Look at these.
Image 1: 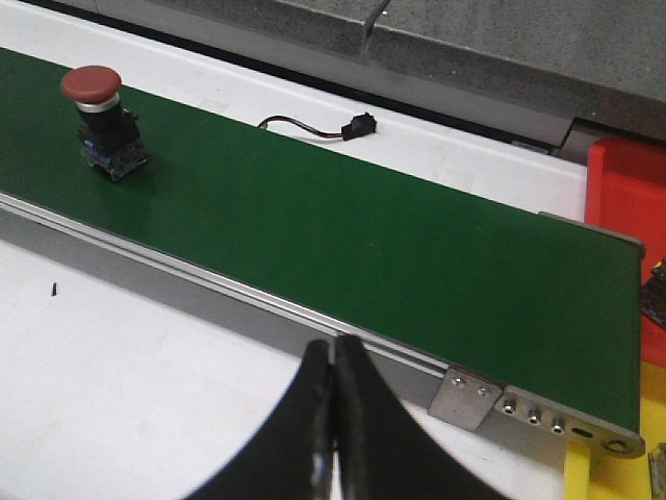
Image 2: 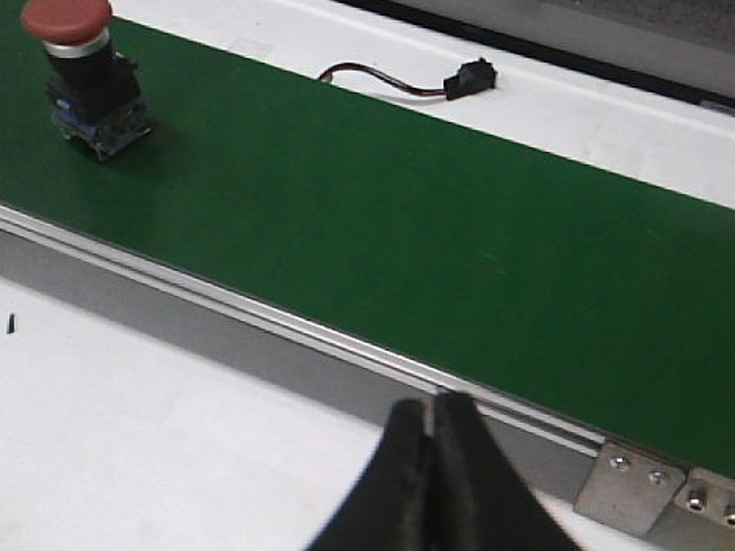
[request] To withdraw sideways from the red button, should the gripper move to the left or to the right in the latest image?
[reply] Right
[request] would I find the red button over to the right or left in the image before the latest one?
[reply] Left
